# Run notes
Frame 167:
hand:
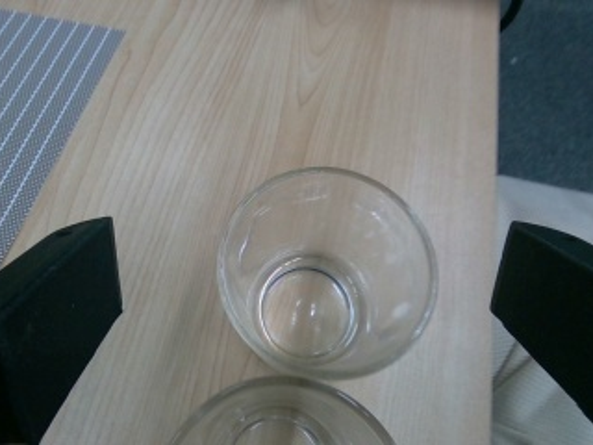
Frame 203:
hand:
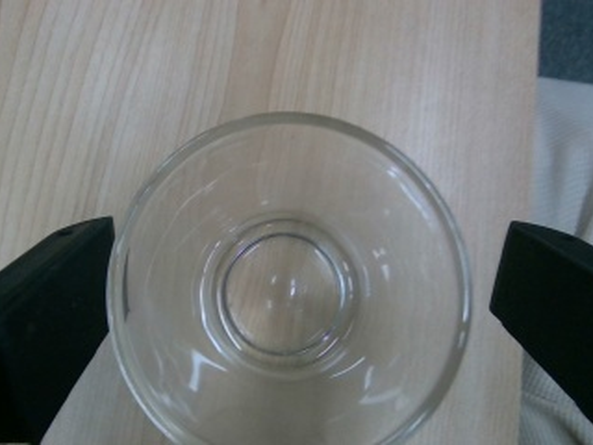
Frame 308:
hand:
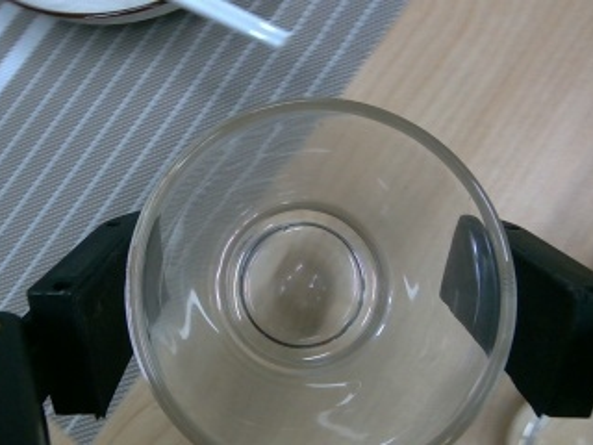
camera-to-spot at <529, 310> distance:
0.081 metres
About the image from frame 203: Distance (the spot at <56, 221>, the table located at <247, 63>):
0.109 metres
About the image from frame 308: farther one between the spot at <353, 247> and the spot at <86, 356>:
the spot at <353, 247>
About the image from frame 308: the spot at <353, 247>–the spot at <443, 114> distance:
0.089 metres
